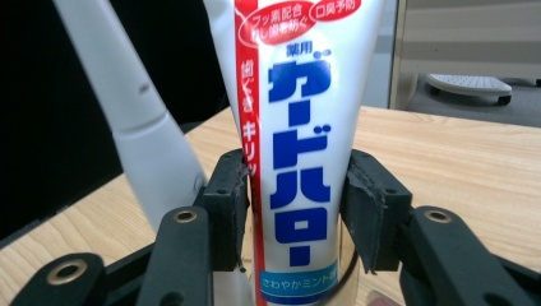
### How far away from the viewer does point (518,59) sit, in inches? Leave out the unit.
37.5

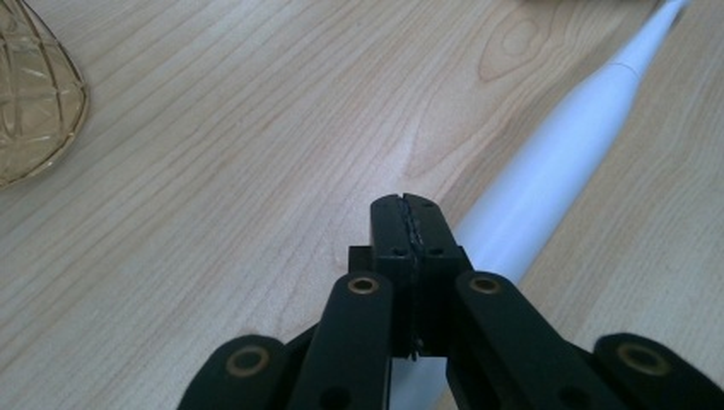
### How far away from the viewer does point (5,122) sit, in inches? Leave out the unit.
4.5

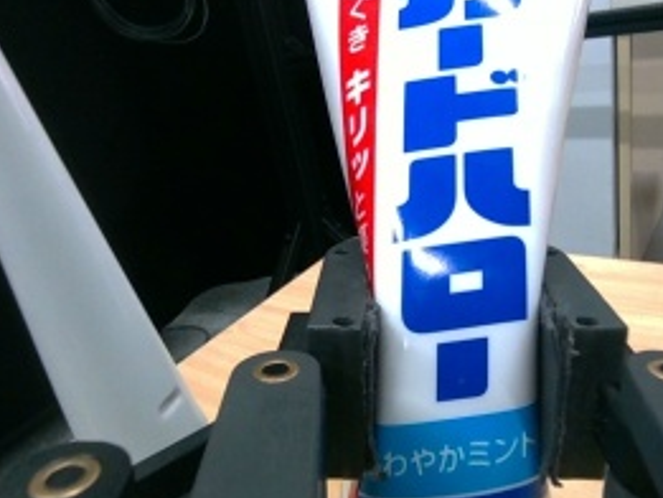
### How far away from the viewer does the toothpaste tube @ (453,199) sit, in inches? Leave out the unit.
3.3

